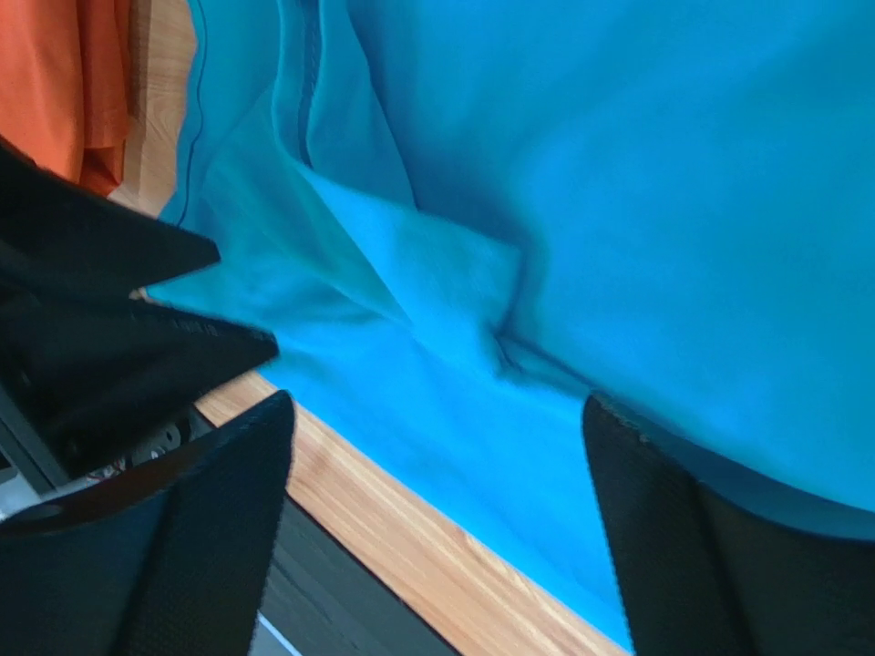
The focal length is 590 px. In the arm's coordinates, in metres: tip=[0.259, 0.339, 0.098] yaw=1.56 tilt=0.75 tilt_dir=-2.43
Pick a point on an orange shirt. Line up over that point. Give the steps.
Orange shirt: at (28, 53)
Spot straight below the gripper: (561, 309)
Gap right in the picture ≈ -0.244 m
Gap up in the picture ≈ 0.096 m
Picture right, in the arm's axes = (cos(yaw), sin(yaw)) = (cos(1.56), sin(1.56)) = (0.011, 1.000)
Picture up, in the arm's axes = (-sin(yaw), cos(yaw)) = (-1.000, 0.011)
Move = gap right × picture right + gap up × picture up = -0.244 × (0.011, 1.000) + 0.096 × (-1.000, 0.011) = (-0.099, -0.243) m
New position = tip + move = (0.259, 0.339) + (-0.099, -0.243) = (0.160, 0.096) m
Distance to move = √((-0.099)² + (-0.243)²) = 0.262 m
Already lined up (within 0.02 m)? 0.262 ≥ 0.02, so no
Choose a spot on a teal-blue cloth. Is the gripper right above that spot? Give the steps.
Teal-blue cloth: at (673, 203)
Spot straight below the gripper: (561, 309)
Gap right in the picture ≈ 0.036 m
Gap up in the picture ≈ 0.040 m
Picture right, in the arm's axes = (cos(yaw), sin(yaw)) = (cos(1.56), sin(1.56)) = (0.011, 1.000)
Picture up, in the arm's axes = (-sin(yaw), cos(yaw)) = (-1.000, 0.011)
Move = gap right × picture right + gap up × picture up = 0.036 × (0.011, 1.000) + 0.040 × (-1.000, 0.011) = (-0.040, 0.036) m
New position = tip + move = (0.259, 0.339) + (-0.040, 0.036) = (0.219, 0.375) m
Distance to move = √((-0.040)² + 0.036²) = 0.054 m
Lined up (within 0.02 m)? 0.054 ≥ 0.02, so no
